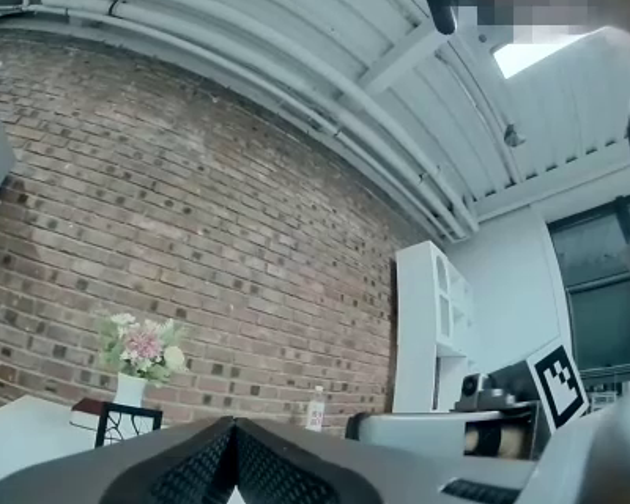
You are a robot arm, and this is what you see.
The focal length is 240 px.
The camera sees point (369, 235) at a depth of 68.5 in.
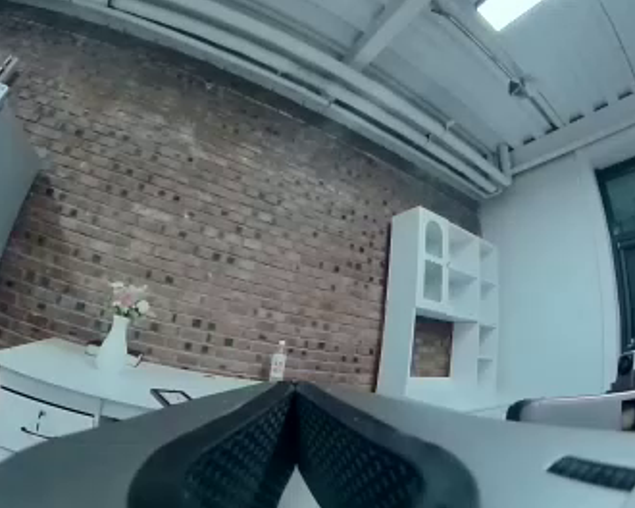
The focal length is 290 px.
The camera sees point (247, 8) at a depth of 59.7 in.
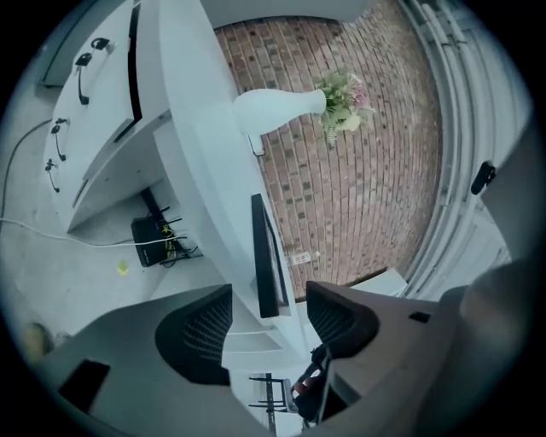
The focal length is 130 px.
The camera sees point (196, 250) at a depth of 28.0 in.
